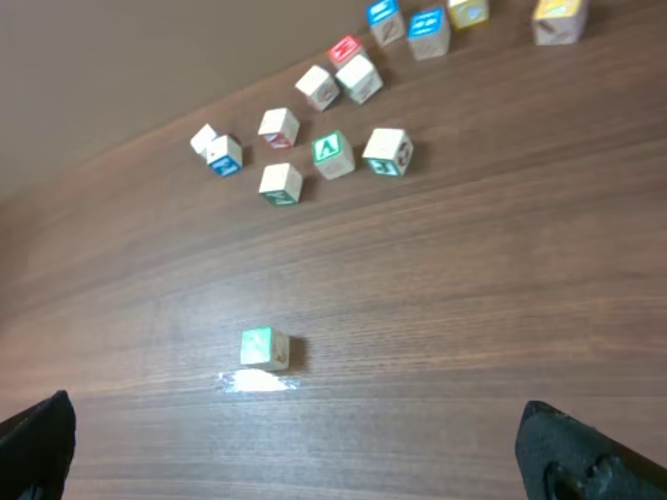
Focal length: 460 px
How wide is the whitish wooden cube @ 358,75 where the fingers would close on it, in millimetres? Around 35 millimeters, I'd say.
